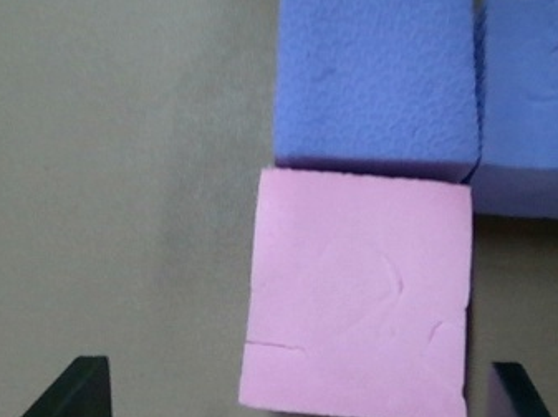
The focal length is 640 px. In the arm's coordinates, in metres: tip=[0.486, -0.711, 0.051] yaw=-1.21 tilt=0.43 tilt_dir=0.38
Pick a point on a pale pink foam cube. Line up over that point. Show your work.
Pale pink foam cube: pixel (356, 300)
Where the gripper would land: (300, 395)
Error right in the picture ≈ 0.014 m
Error up in the picture ≈ 0.023 m
Picture right, in the arm's axes = (cos(yaw), sin(yaw)) = (cos(-1.21), sin(-1.21)) = (0.353, -0.936)
Picture up, in the arm's axes = (-sin(yaw), cos(yaw)) = (0.936, 0.353)
Move = error right × picture right + error up × picture up = 0.014 × (0.353, -0.936) + 0.023 × (0.936, 0.353) = (0.026, -0.005) m
New position = tip + move = (0.486, -0.711) + (0.026, -0.005) = (0.512, -0.716) m
Distance to move = √(0.026² + (-0.005)²) = 0.026 m
Lined up before the move (within 0.02 m)? 0.026 ≥ 0.02, so no
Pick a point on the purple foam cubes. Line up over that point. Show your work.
Purple foam cubes: pixel (378, 76)
Where the gripper would land: (300, 395)
Error right in the picture ≈ 0.022 m
Error up in the picture ≈ 0.088 m
Picture right, in the arm's axes = (cos(yaw), sin(yaw)) = (cos(-1.21), sin(-1.21)) = (0.353, -0.936)
Picture up, in the arm's axes = (-sin(yaw), cos(yaw)) = (0.936, 0.353)
Move = error right × picture right + error up × picture up = 0.022 × (0.353, -0.936) + 0.088 × (0.936, 0.353) = (0.090, 0.010) m
New position = tip + move = (0.486, -0.711) + (0.090, 0.010) = (0.576, -0.701) m
Distance to move = √(0.090² + 0.010²) = 0.091 m
Lined up before the move (within 0.02 m)? 0.091 ≥ 0.02, so no
